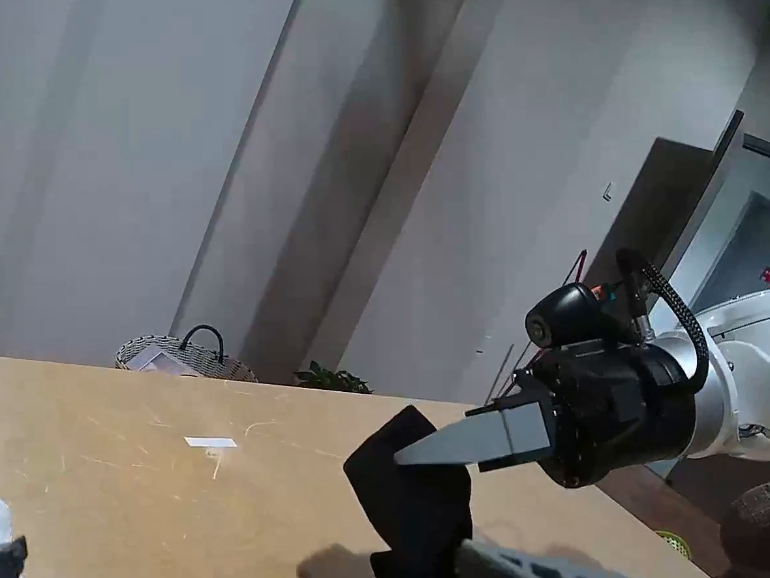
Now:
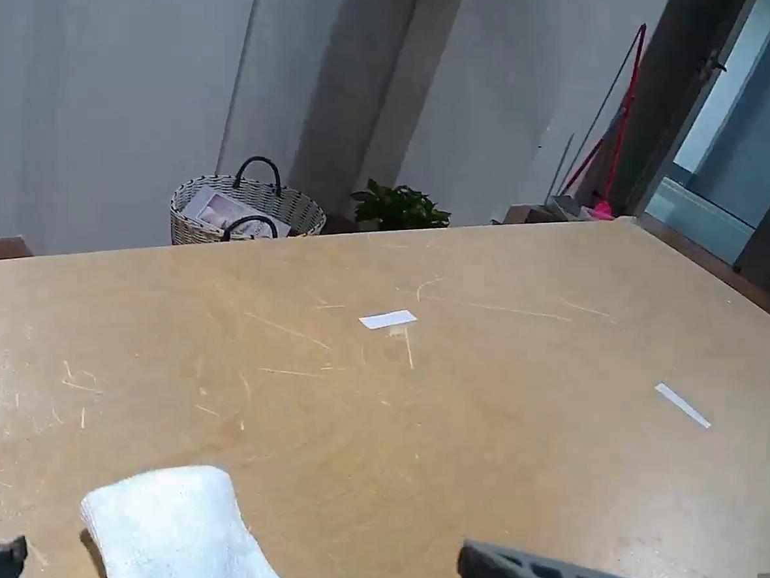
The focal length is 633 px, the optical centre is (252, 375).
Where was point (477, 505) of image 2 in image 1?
[218, 576]
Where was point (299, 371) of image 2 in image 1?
[112, 462]
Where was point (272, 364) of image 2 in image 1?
[92, 453]
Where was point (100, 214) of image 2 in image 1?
[55, 355]
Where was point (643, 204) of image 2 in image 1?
hidden
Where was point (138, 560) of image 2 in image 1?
out of view
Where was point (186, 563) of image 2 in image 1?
out of view
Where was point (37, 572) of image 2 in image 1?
out of view
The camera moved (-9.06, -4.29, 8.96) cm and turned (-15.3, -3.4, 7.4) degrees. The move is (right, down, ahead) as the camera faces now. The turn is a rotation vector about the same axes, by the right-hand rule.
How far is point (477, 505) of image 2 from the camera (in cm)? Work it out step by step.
Match in image 1: (218, 576)
Lens distortion: small
Without the rotation = (218, 576) rotated by (15.3, 3.4, -7.4) degrees = (271, 401)
Parallax in x = 271 - 477 = -206 px
Pixels from centre = 271 - 252 = 19 px
Depth = (focal length × move right - pixels from centre × move ahead) / parallax = (633 × (-9.06) - 19 × 8.96) / (-206) = (-5734.98 - 170.24) / (-206) = -5905.22 / (-206) = 28.7 cm
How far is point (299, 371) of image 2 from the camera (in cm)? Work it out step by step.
Match in image 1: (112, 462)
Lens distortion: small
Without the rotation = (112, 462) rotated by (15.3, 3.4, -7.4) degrees = (153, 307)
Parallax in x = 153 - 299 = -146 px
Pixels from centre = 153 - 252 = -99 px
Depth = (focal length × move right - pixels from centre × move ahead) / parallax = (633 × (-9.06) - (-99) × 8.96) / (-146) = (-5734.98 - (-887.04)) / (-146) = -4847.94 / (-146) = 33.2 cm
